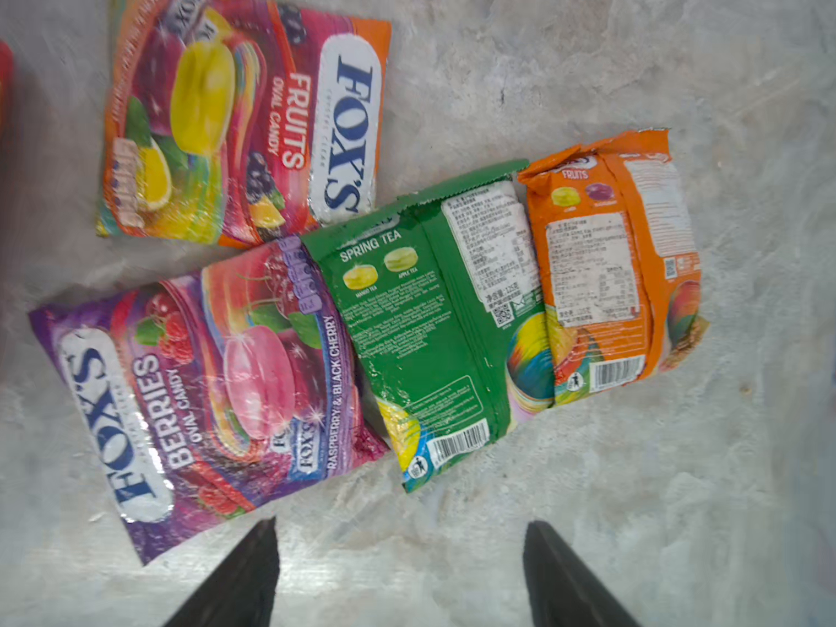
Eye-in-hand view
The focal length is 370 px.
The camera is 230 millimeters above the work surface.
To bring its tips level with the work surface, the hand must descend 136 millimeters.
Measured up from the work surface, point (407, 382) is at 32 millimeters.
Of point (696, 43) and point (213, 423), point (696, 43) is lower.
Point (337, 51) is 32 millimeters above the work surface.
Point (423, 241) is 33 millimeters above the work surface.
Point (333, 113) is 31 millimeters above the work surface.
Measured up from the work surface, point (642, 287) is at 40 millimeters.
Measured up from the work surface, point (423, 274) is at 31 millimeters.
